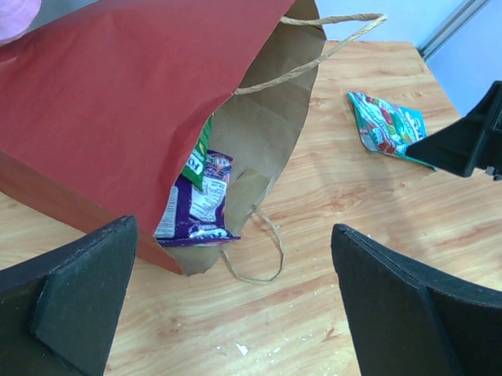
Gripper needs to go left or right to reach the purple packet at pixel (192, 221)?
left
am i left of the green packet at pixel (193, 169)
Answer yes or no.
no
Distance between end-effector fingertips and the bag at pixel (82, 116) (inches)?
6.8
